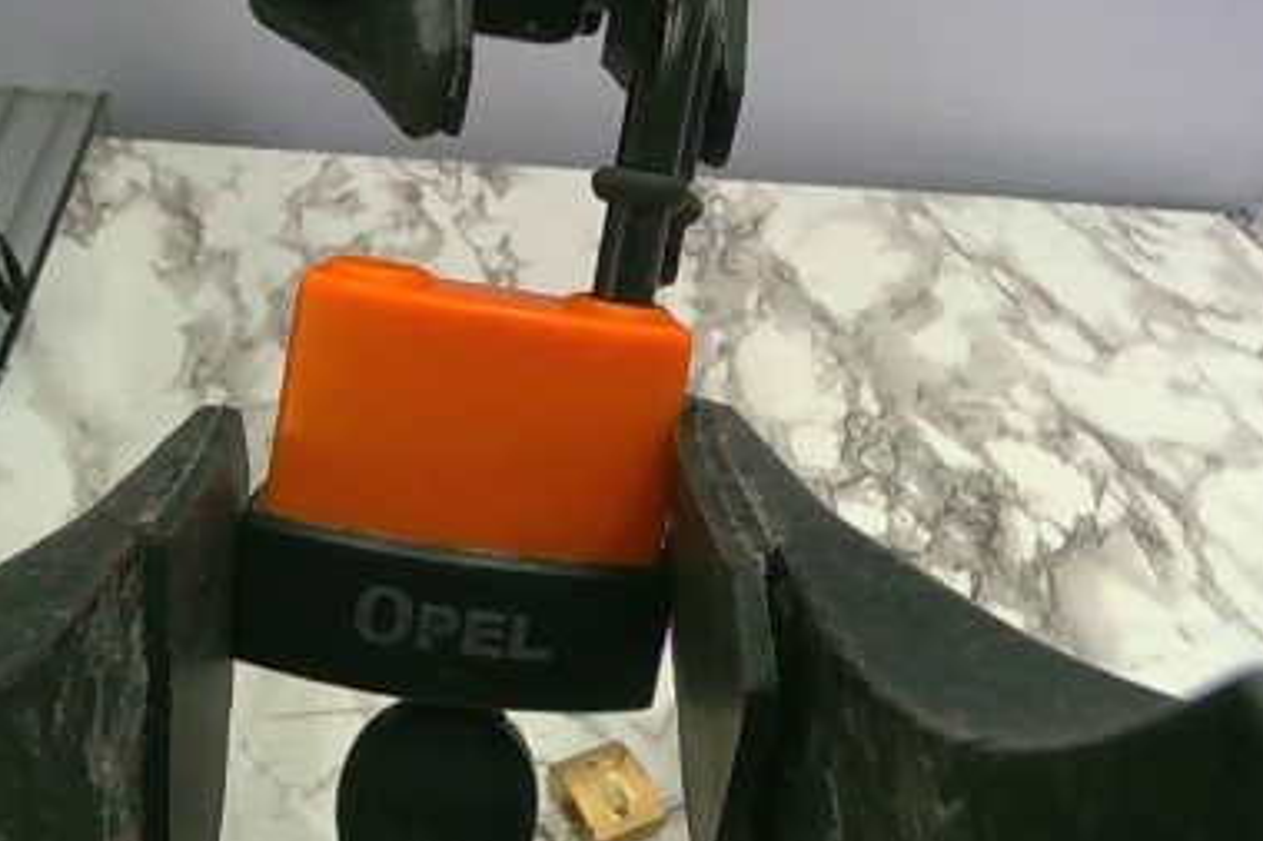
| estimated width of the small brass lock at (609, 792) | 29 millimeters |
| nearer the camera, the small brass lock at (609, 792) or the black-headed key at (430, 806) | the black-headed key |
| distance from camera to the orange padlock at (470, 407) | 132 millimeters |
